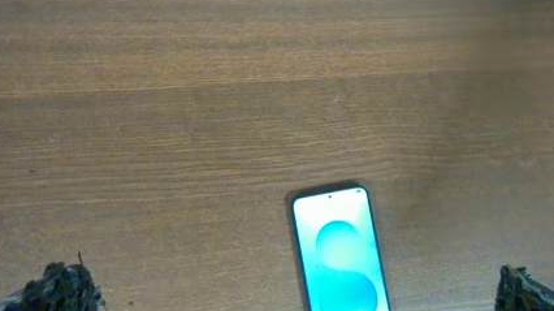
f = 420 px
Question: What distance is the spot at pixel (x=484, y=16) from the camera at (cm)?
Answer: 44.8

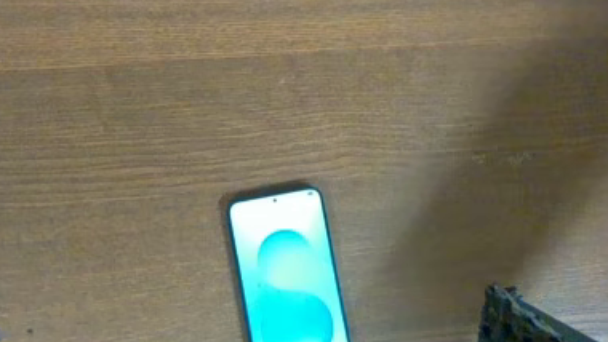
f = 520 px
Question: What distance is the spot at pixel (x=40, y=234) from the camera at (cm)?
Answer: 36.5

